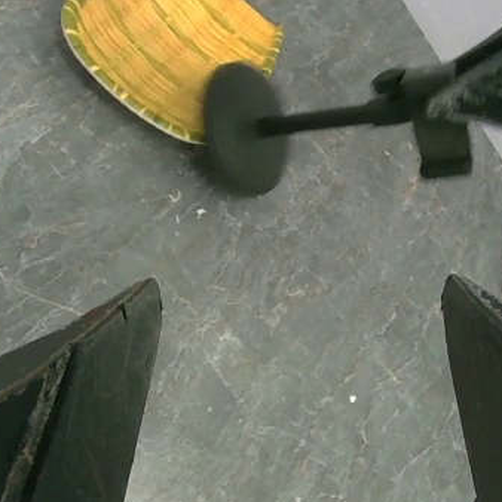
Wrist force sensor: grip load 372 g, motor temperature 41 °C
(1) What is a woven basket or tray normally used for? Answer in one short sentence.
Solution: It is normally used for holding or carrying things such as food.
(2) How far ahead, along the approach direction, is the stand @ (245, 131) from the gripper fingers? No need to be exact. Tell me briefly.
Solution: 0.28 metres in the pointing direction.
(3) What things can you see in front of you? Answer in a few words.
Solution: A woven item, a dark disc-ended object, grey floor
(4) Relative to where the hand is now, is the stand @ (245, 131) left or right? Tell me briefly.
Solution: Left, as far as I can tell.
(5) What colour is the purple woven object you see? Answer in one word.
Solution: Yellow
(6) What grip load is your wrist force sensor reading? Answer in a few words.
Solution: 372 g
